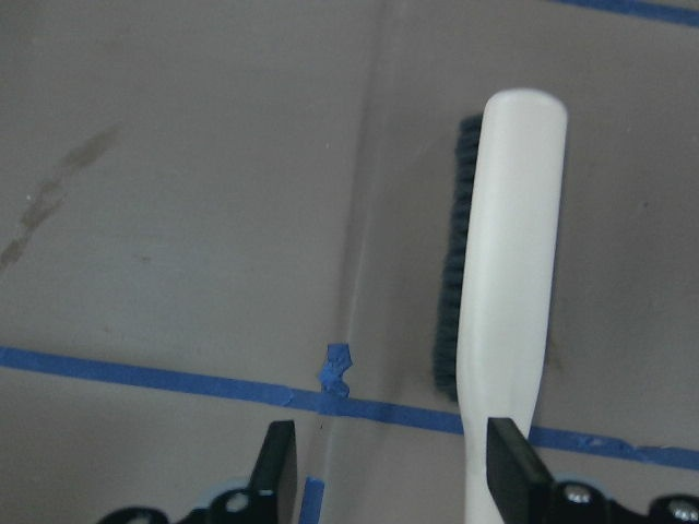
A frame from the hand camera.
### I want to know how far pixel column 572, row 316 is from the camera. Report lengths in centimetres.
29.1 centimetres.

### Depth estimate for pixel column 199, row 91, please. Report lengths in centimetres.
29.0 centimetres.

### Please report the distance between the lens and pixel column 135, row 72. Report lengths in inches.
11.4 inches.

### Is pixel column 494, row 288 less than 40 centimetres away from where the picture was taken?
Yes.

